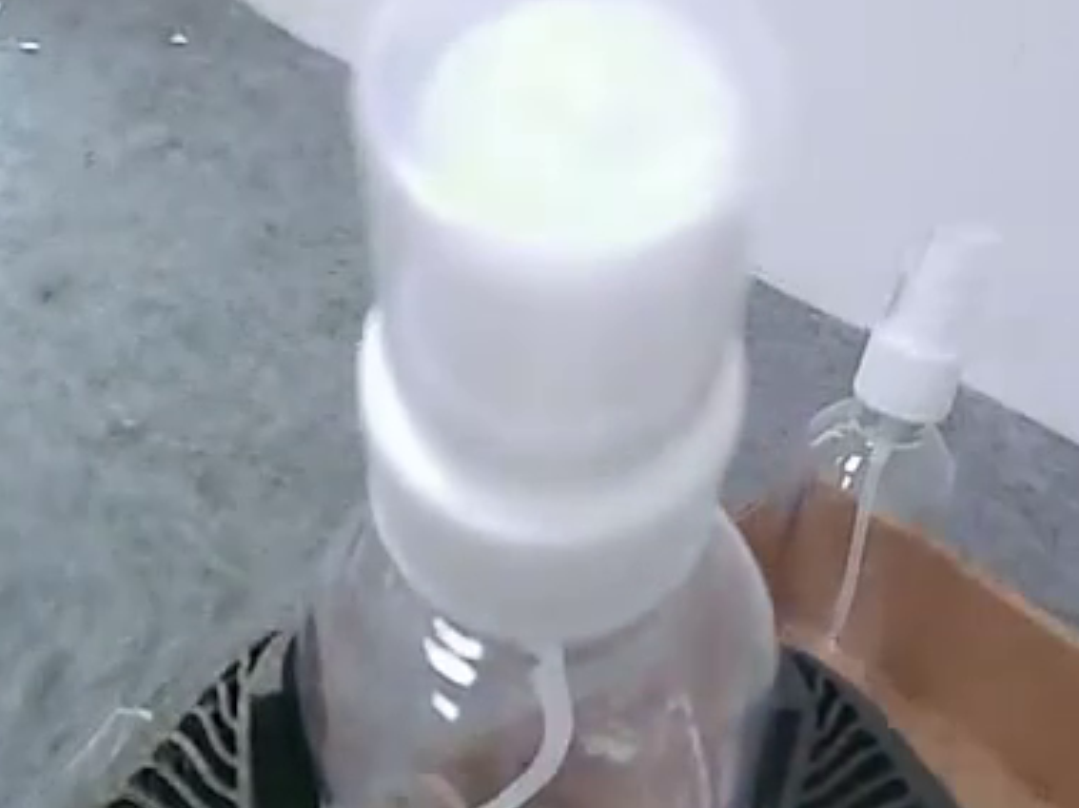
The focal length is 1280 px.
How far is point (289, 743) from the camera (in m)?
0.114
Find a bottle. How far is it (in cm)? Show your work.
Location: (877, 458)
Edge pixels: (815, 419), (952, 460)
Apparent size = sqrt((952 - 815)**2 + (460 - 419)**2) = 143 px
Physical size ~ 3.5 cm
Distance = focal length * physical size / apparent size = 1280 * 3.5 / 143 = 31.3 cm
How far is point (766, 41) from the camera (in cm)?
50.2
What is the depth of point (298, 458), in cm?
42.5
